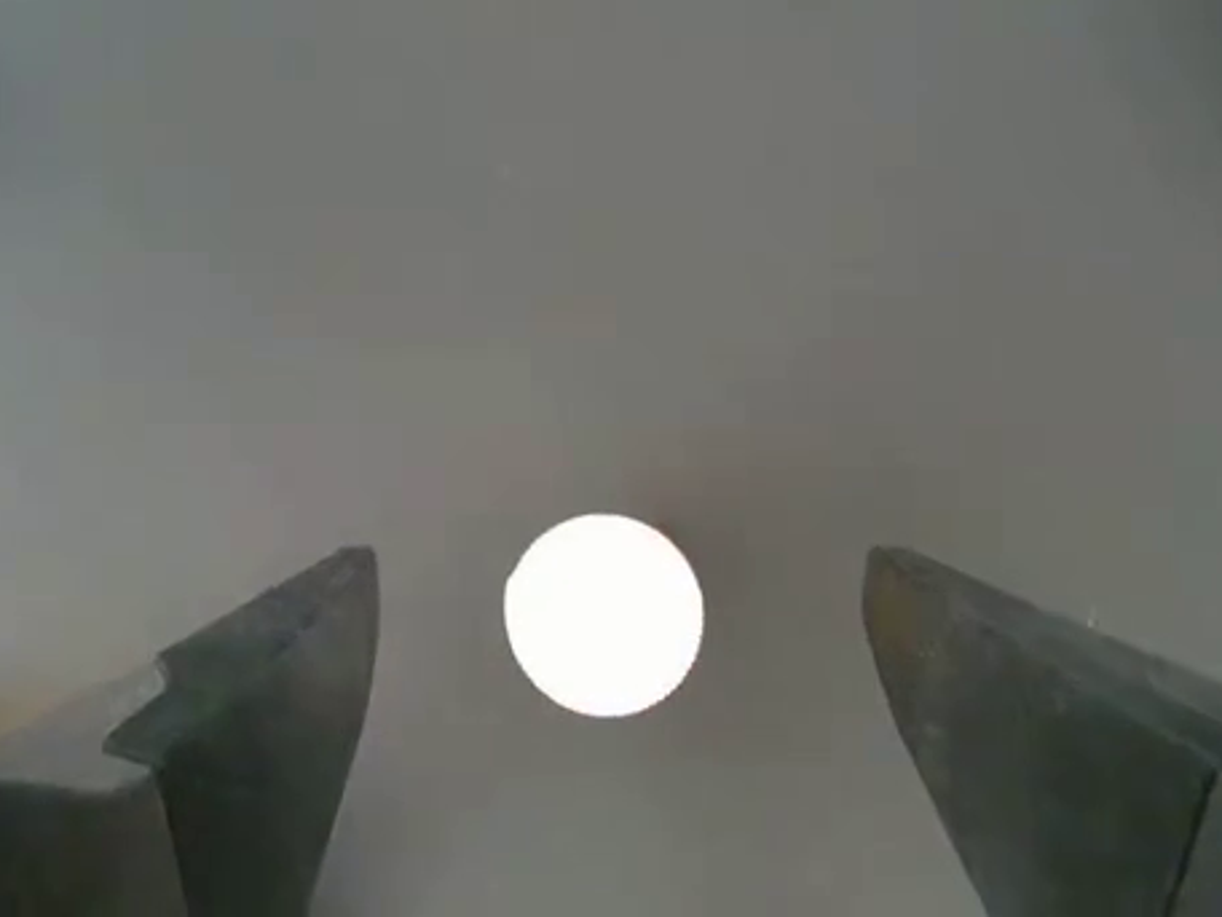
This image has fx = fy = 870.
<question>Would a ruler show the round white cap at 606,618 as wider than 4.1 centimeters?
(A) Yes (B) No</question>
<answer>B</answer>
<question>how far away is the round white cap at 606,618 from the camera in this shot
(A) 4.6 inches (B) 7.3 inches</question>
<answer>A</answer>
